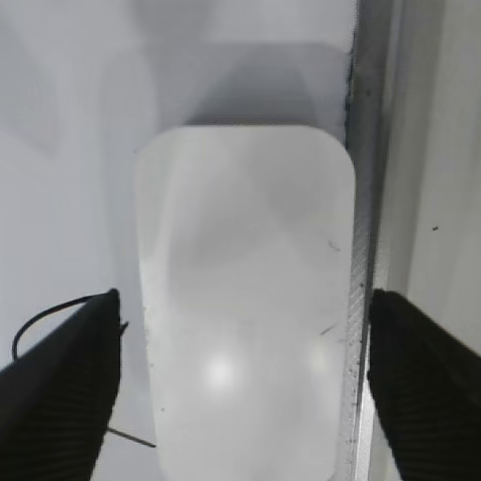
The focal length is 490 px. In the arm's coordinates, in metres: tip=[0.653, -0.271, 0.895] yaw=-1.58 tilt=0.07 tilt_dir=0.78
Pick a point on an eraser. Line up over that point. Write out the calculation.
Eraser: at (246, 332)
Spot straight below the gripper: (245, 278)
Error right in the image ~ 0.000 m
Error up in the image ~ -0.019 m
Image right, in the arm's axes = (cos(yaw), sin(yaw)) = (cos(-1.58), sin(-1.58)) = (-0.009, -1.000)
Image up, in the arm's axes = (-sin(yaw), cos(yaw)) = (1.000, -0.009)
Move = error right * image right + error up * image up = 0.000 * (-0.009, -1.000) + (-0.019) * (1.000, -0.009) = (-0.019, 0.000) m
Target = tip + move = (0.653, -0.271) + (-0.019, 0.000) = (0.634, -0.271) m
Length of the move = sqrt((-0.019)**2 + 0.000**2) = 0.019 m
Lined up already (within 0.02 m)? 0.019 < 0.02, so yes
